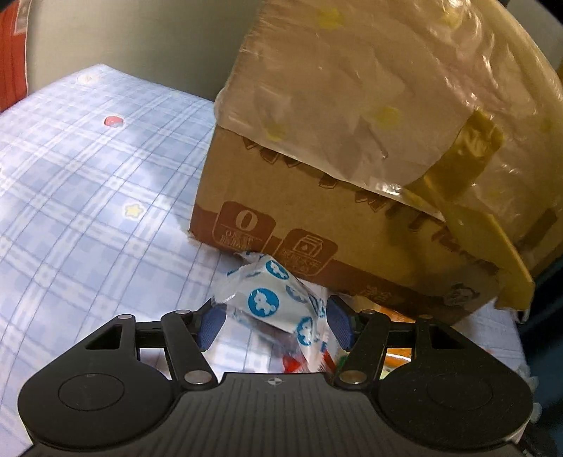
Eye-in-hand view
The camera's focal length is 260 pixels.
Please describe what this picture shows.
A black gripper is positioned near a small blue-and-white patterned item and other colourful items, beside a large brown box with clear plastic on a checked cloth.

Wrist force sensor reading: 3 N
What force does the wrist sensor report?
3 N

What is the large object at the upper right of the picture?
It is a brown cardboard box covered partly with clear plastic.

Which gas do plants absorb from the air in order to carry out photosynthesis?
Plants absorb carbon dioxide for photosynthesis.

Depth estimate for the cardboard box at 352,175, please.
It's 0.126 m away.

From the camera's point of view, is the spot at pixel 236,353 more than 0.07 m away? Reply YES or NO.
YES.

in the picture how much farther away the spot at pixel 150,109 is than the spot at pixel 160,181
Roughly 0.071 m.

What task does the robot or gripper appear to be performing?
Picking up a small wrapped item

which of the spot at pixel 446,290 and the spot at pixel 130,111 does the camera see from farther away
The spot at pixel 130,111 is farther.

